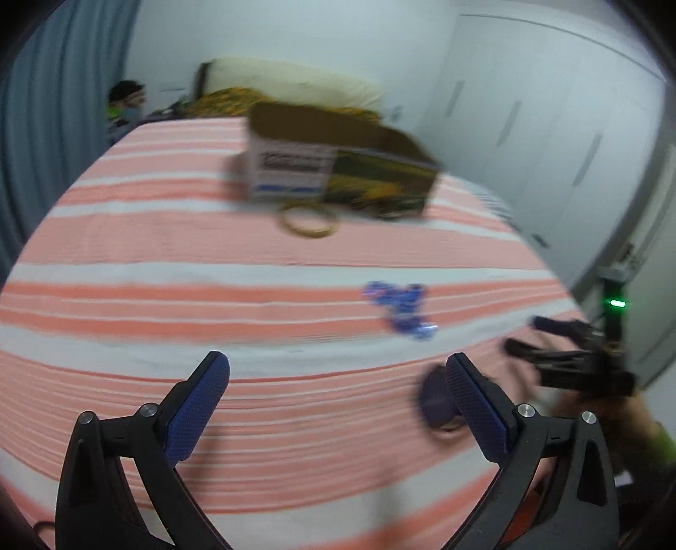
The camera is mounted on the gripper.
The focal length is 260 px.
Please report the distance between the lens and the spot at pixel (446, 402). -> 0.5 feet
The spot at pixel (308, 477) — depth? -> 0.4 feet
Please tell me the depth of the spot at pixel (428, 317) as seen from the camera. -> 0.8 feet
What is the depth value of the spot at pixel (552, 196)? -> 4.5 feet
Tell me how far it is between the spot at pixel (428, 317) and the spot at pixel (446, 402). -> 0.3 feet
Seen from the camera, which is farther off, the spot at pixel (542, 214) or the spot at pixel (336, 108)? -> The spot at pixel (336, 108)
